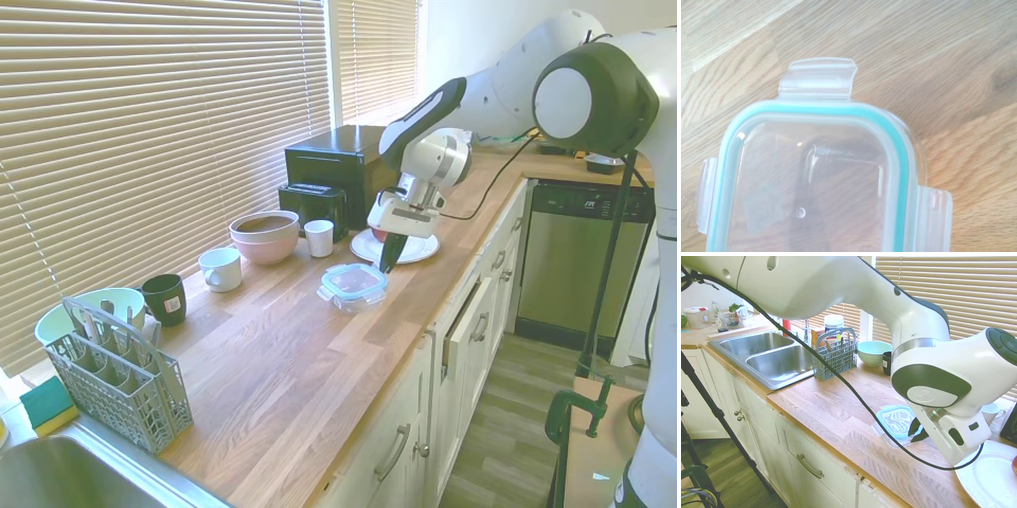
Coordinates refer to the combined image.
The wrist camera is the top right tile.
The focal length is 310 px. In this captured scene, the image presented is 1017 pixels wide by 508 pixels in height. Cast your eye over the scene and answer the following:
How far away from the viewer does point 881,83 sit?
0.231m

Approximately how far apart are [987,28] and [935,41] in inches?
1.29

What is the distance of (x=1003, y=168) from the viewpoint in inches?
7.52

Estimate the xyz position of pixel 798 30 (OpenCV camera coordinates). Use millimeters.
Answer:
(-47, -84, 270)

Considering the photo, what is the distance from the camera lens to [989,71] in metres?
0.201

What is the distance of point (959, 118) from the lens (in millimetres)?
205

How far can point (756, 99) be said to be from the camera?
279 mm

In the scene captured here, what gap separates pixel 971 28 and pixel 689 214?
0.940ft

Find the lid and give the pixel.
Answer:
[812, 178]

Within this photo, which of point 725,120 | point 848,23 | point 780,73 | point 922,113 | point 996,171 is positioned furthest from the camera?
point 725,120

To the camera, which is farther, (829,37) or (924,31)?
(829,37)

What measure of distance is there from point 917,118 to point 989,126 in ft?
0.147

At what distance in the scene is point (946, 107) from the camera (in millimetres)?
209

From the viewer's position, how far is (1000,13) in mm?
203

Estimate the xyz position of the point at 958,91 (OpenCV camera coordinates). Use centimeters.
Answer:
(6.9, -2.4, 20.7)

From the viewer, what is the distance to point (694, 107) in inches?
12.29

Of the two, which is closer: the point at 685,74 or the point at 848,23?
the point at 848,23

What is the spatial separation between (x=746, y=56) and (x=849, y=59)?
0.349 feet
